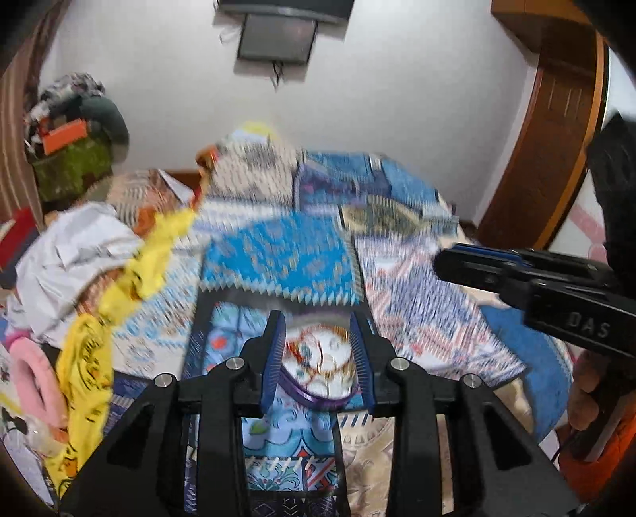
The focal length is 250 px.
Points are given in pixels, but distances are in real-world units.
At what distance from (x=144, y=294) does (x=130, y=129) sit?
1452 millimetres

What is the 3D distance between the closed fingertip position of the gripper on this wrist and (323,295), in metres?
0.188

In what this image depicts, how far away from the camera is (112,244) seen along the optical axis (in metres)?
0.471

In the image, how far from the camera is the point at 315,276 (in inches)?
13.39

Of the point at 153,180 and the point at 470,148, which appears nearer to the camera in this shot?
the point at 153,180

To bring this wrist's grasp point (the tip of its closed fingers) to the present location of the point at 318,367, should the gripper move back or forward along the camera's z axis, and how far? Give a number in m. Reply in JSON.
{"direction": "forward", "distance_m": 0.083}

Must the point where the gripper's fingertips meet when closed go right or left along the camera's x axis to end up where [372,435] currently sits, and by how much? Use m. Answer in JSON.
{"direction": "right", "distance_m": 0.047}

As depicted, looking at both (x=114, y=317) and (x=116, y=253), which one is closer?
(x=114, y=317)

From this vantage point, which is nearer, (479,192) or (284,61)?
(284,61)

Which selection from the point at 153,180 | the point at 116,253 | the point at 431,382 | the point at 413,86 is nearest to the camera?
the point at 431,382

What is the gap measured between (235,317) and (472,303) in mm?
316

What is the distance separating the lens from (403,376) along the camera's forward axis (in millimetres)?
73

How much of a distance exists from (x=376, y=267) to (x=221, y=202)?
39.5cm

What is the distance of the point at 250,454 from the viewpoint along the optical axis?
15.0cm

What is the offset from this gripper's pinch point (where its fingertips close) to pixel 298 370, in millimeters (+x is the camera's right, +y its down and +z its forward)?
(-18, 69, 74)

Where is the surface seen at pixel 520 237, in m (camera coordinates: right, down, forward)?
(1.649, -0.154, 1.487)

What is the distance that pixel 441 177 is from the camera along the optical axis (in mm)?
1750

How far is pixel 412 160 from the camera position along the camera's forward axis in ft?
5.306

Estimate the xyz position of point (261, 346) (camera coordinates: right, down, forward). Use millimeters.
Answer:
(-23, 36, 92)

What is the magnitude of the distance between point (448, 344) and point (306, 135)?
1448mm

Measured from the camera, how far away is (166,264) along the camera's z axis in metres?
0.357

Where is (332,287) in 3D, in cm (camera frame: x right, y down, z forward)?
(1.8, 4.2, 32.9)

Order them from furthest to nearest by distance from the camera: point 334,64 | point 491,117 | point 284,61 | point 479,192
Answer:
point 479,192
point 491,117
point 334,64
point 284,61

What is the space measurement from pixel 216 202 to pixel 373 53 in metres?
1.344

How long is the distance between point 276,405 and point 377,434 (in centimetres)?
9.4

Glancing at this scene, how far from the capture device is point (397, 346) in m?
0.236

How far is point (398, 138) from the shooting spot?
1.489m
